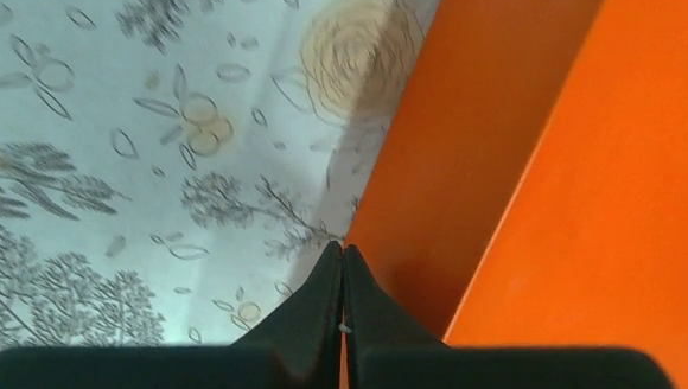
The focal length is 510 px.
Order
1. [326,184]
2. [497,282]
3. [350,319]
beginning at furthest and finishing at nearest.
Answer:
1. [326,184]
2. [497,282]
3. [350,319]

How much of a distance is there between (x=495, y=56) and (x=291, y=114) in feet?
0.20

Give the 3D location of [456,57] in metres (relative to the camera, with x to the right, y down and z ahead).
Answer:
(0.031, -0.038, 0.142)

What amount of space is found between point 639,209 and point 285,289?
0.11m

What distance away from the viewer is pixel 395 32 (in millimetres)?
156

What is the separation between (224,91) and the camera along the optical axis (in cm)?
14.6

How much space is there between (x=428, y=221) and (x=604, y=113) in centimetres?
4.9

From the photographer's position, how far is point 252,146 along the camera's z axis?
154mm

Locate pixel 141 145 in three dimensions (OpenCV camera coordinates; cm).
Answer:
(-5.7, -1.4, 14.4)

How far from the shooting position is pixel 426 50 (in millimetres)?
157

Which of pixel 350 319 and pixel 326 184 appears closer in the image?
pixel 350 319

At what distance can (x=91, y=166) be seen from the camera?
141mm

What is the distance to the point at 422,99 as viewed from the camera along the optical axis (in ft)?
0.50

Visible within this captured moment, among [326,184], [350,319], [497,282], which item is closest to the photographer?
[350,319]

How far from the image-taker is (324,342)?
0.268ft

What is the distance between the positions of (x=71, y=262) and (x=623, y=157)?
15.0 cm

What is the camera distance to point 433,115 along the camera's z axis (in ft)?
0.47

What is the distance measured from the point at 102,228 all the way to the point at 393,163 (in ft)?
0.29

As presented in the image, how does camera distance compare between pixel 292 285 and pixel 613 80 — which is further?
pixel 292 285

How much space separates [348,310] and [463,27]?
0.291ft

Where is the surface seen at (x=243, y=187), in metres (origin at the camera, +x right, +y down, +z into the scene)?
(-0.031, -0.002, 0.159)

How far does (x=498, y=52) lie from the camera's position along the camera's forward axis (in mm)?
126
